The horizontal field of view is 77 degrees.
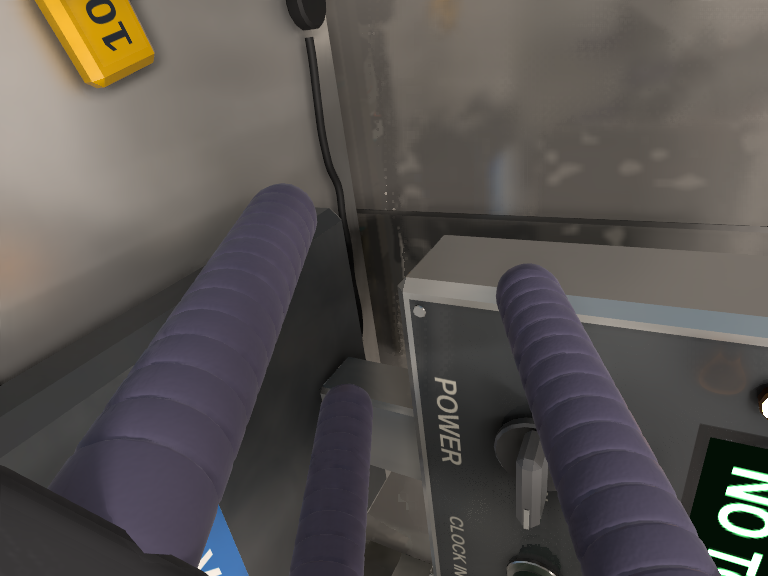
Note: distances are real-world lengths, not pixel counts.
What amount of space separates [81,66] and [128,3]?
0.035 metres

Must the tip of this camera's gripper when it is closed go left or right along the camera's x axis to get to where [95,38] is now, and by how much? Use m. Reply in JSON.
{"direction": "left", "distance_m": 0.116}

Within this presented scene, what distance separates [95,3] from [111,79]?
0.028 m

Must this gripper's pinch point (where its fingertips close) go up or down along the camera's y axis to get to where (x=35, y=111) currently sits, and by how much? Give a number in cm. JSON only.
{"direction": "up", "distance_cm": 7.2}

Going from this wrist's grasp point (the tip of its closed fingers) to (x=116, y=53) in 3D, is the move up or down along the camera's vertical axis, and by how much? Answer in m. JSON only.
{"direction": "up", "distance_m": 0.101}

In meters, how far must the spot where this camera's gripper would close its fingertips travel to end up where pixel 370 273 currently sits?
0.323

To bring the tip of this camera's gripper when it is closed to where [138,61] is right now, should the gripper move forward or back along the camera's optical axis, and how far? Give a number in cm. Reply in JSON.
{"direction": "forward", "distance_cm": 6.7}

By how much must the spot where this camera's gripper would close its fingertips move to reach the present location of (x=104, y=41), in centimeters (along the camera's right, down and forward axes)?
(-11.4, -10.3, 5.3)

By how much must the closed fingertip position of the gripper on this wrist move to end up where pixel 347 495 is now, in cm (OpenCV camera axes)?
(-1.0, 4.8, -2.2)

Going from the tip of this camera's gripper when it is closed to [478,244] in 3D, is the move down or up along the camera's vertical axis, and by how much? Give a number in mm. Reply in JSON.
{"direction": "up", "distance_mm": 25}

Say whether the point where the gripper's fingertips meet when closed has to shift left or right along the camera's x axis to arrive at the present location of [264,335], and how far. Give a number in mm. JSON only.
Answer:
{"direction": "left", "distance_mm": 19}

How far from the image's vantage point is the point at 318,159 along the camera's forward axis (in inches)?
13.85

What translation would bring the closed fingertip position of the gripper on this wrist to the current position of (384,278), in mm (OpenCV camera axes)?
(0, -12, 317)

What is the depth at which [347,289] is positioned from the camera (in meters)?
0.331

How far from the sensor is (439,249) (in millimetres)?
239

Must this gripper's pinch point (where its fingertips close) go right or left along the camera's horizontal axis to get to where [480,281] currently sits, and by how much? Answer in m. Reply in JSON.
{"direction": "right", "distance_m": 0.040}

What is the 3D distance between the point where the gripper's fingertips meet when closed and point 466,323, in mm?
75

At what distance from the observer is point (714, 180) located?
302 millimetres

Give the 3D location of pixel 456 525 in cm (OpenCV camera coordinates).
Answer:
(4.2, 13.7, 27.7)

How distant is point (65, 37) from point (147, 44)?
3.4cm
